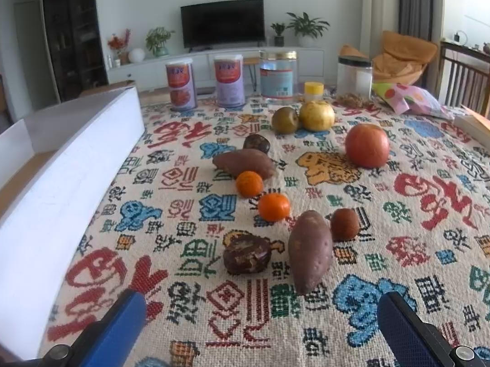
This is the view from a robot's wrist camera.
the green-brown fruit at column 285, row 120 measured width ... 4.8 centimeters
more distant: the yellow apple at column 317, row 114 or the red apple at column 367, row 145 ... the yellow apple
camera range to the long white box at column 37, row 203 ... 19.8 centimeters
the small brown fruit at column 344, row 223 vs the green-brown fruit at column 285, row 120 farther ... the green-brown fruit
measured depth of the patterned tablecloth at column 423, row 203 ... 30.8 centimeters
